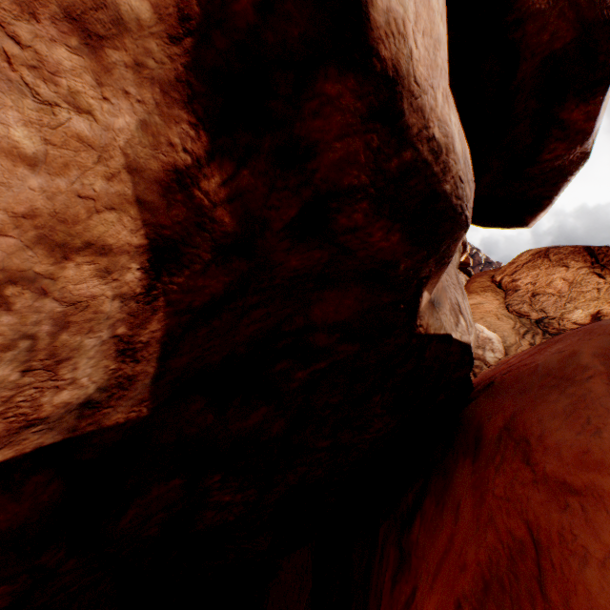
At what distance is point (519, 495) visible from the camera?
1.87 meters

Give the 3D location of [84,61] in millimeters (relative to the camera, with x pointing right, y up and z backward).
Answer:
(-837, 924, -1157)

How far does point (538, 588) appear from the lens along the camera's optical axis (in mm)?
1511

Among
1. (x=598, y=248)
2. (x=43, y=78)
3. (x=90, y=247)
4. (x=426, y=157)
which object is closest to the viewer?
(x=43, y=78)

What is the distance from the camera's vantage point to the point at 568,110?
162 inches

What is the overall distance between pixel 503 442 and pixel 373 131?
95.2 inches

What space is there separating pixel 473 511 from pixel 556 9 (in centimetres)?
508

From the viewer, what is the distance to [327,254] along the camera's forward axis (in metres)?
2.54

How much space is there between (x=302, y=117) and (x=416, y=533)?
3556 millimetres

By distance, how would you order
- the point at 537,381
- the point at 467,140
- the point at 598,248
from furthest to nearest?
1. the point at 598,248
2. the point at 467,140
3. the point at 537,381

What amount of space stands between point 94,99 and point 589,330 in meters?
6.74

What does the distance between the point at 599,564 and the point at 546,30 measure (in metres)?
4.90

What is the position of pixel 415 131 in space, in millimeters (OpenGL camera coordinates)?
(730, 1154, -2023)

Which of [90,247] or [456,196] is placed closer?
[90,247]

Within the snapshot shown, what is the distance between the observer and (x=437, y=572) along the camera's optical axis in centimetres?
225

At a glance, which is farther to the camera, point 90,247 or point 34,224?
point 90,247

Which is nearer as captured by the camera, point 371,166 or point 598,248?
point 371,166

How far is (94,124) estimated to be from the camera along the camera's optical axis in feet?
4.25

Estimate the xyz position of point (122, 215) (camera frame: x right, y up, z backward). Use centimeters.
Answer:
(-94, 46, -157)

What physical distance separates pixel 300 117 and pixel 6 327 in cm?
181

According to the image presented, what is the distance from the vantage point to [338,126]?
182cm

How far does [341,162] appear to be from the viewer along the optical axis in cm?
195

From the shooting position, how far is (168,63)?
1.36m
